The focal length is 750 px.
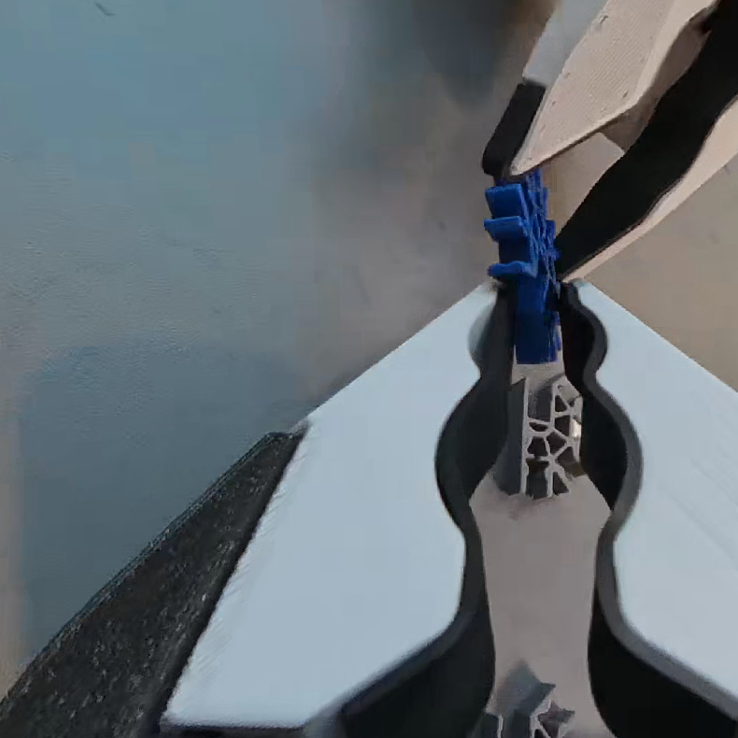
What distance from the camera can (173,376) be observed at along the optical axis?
0.16 m

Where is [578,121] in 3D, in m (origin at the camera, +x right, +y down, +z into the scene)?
(0.037, -0.043, 0.126)

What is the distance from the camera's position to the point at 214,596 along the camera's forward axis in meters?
0.08

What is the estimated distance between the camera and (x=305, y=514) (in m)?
0.09

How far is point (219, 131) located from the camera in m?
0.17

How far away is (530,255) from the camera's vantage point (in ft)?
0.44

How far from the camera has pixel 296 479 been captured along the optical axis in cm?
9.4

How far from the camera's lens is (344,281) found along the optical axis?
17.6cm

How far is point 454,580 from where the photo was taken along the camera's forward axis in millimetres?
76

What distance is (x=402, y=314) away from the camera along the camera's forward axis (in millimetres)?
179
